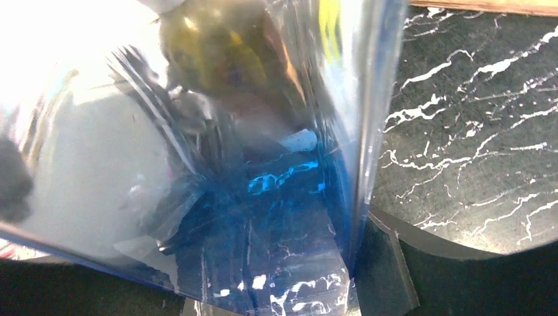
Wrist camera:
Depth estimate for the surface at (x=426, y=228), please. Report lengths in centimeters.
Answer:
28.6 centimeters
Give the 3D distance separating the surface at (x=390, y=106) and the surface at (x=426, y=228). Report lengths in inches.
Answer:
6.0 inches
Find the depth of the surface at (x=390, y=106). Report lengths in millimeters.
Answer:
356 millimeters
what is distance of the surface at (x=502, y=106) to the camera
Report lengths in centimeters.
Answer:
29.5 centimeters
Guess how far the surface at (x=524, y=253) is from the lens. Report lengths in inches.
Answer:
1.6 inches
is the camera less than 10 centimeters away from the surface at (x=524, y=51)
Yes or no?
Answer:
No
